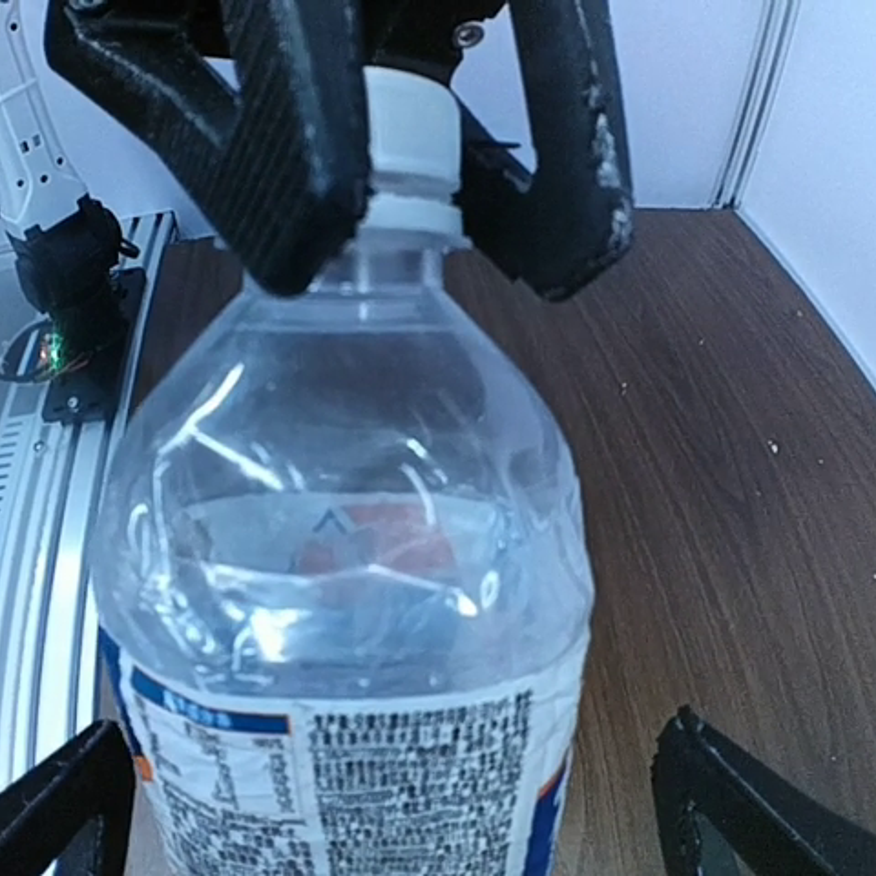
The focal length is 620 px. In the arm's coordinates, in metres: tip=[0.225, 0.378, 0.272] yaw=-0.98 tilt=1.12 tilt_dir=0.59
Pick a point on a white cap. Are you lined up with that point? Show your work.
White cap: pixel (415, 119)
Where the gripper would land if it went straight down: (394, 766)
Offset right in the picture ~ 0.003 m
Offset up in the picture ~ 0.047 m
Picture right, in the arm's axes = (cos(yaw), sin(yaw)) = (cos(-0.98), sin(-0.98)) = (0.557, -0.830)
Picture up, in the arm's axes = (-sin(yaw), cos(yaw)) = (0.830, 0.557)
Move = offset right * picture right + offset up * picture up = 0.003 * (0.557, -0.830) + 0.047 * (0.830, 0.557) = (0.041, 0.024) m
Goal = tip + move = (0.225, 0.378) + (0.041, 0.024) = (0.266, 0.402) m
Length of the move = sqrt(0.041**2 + 0.024**2) = 0.048 m
Lined up (within 0.02 m)? 0.048 >= 0.02, so no
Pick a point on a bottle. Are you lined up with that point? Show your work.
Bottle: pixel (342, 573)
Where the gripper would land if it went straight down: (394, 766)
Offset right in the picture ~ -0.004 m
Offset up in the picture ~ 0.008 m
Picture right, in the arm's axes = (cos(yaw), sin(yaw)) = (cos(-0.98), sin(-0.98)) = (0.557, -0.830)
Picture up, in the arm's axes = (-sin(yaw), cos(yaw)) = (0.830, 0.557)
Move = offset right * picture right + offset up * picture up = -0.004 * (0.557, -0.830) + 0.008 * (0.830, 0.557) = (0.004, 0.008) m
Goal = tip + move = (0.225, 0.378) + (0.004, 0.008) = (0.229, 0.386) m
Length of the move = sqrt(0.004**2 + 0.008**2) = 0.009 m
Lined up (within 0.02 m)? 0.009 < 0.02, so yes
